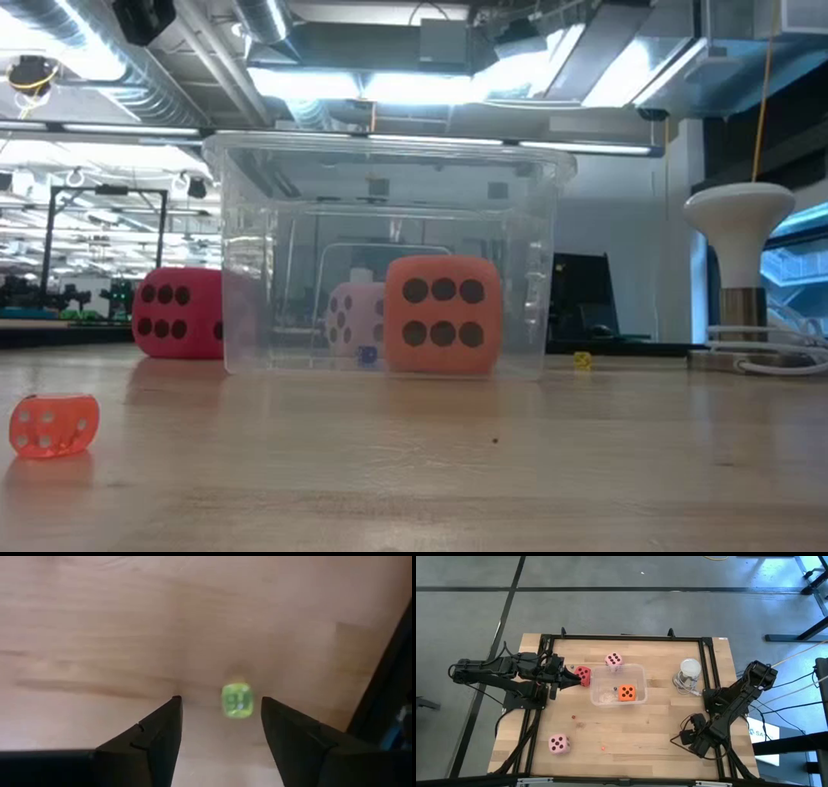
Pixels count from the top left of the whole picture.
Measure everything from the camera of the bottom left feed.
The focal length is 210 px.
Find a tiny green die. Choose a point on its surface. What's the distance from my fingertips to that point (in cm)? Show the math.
Where the fingertips would meet: pixel (226, 706), depth ≈ 10.9 cm
Tiny green die: pixel (238, 700), depth ≈ 10.6 cm
Forward = object depth − fingertip depth = 10.6 − 10.9 = -0.3 cm
Right of the fingertips ≈ 0.6 cm
Down from the fingertips ≈ -0.3 cm
Distance = √(forward² + right² + down²) = √((-0.3)² + 0.6² + (-0.3)²) = 0.7 cm
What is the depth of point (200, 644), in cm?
9.8
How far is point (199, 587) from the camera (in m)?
0.09
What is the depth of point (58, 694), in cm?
10.3
